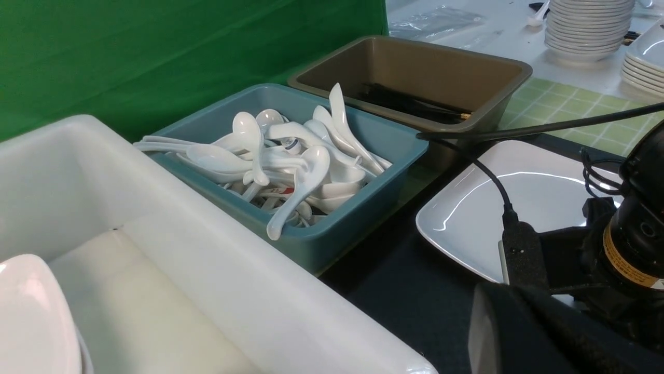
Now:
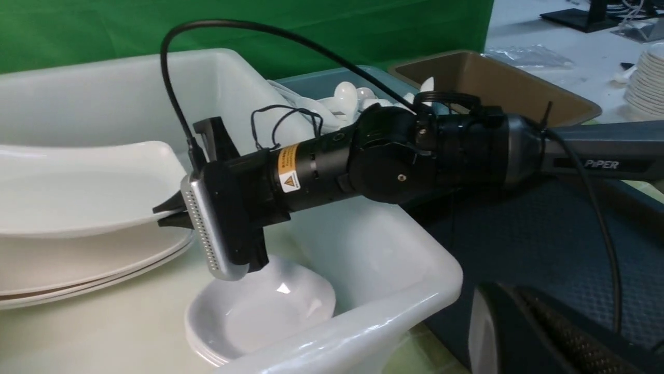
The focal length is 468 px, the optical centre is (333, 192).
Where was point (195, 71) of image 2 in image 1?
[46, 154]
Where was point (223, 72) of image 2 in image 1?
[84, 144]
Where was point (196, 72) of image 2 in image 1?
[47, 155]
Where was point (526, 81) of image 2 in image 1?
[442, 55]
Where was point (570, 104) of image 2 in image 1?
[495, 69]
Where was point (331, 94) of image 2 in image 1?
[229, 131]
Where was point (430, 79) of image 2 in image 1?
[337, 84]
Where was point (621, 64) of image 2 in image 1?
[530, 6]
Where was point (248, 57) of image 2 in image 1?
[113, 116]
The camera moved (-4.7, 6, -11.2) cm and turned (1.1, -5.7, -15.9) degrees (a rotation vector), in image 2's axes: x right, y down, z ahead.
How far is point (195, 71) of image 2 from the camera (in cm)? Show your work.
Same point in image 1: (46, 154)
Lens distortion: small
Corrected for the turn = (46, 154) rotated by (-1.1, 5.7, 15.9) degrees = (125, 98)
Shift in x = 125 - 195 = -70 px
Pixels from centre = 125 - 333 = -208 px
Depth = (focal length * move right - pixels from centre * move ahead) / shift = (468 * (-4.7) - (-208) * (-11.2)) / (-70) = (-2199.6 - 2329.6) / (-70) = -4529.2 / (-70) = 64.7 cm
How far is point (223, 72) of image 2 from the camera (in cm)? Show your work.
Same point in image 1: (84, 144)
Lens distortion: small
Corrected for the turn = (84, 144) rotated by (-1.1, 5.7, 15.9) degrees = (161, 98)
Shift in x = 161 - 223 = -62 px
Pixels from centre = 161 - 333 = -172 px
Depth = (focal length * move right - pixels from centre * move ahead) / shift = (468 * (-4.7) - (-172) * (-11.2)) / (-62) = (-2199.6 - 1926.4) / (-62) = -4126 / (-62) = 66.5 cm
